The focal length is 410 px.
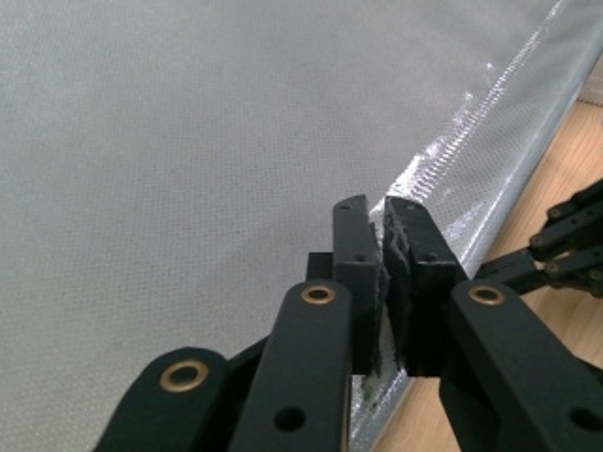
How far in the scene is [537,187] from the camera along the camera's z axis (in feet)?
1.18

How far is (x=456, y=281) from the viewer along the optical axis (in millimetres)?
80

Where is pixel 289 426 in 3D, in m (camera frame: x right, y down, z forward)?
(-0.001, 0.026, 0.053)

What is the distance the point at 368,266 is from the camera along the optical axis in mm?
81

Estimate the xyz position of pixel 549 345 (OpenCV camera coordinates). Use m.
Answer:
(0.037, 0.018, 0.058)

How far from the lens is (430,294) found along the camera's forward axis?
0.08 m

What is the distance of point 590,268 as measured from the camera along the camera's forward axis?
0.21m

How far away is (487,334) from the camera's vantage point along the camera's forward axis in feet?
0.20

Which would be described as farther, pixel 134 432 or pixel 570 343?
pixel 570 343

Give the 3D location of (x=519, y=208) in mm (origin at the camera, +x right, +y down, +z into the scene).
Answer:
(193, -16, 346)

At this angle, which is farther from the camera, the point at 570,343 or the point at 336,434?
the point at 570,343

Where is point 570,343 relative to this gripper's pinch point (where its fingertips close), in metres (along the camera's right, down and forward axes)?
(0.183, 0.081, 0.178)

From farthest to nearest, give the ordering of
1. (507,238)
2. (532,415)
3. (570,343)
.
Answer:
(507,238), (570,343), (532,415)

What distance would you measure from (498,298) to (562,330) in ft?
0.94

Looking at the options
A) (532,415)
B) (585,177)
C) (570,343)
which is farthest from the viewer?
(585,177)

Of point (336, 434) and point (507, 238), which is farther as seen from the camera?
point (507, 238)

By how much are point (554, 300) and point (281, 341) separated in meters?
0.32

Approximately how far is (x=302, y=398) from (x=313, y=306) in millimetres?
21

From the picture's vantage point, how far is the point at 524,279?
236 mm

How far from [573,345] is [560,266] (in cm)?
10.7

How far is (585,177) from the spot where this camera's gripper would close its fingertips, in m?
0.36

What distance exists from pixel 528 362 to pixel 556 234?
219mm

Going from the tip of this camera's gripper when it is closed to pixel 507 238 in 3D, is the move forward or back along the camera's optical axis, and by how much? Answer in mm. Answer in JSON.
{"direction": "forward", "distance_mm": 220}

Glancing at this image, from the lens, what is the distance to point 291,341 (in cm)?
6.4

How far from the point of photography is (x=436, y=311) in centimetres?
8.2

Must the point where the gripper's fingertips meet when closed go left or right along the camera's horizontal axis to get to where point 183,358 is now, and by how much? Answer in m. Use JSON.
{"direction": "left", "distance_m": 0.037}
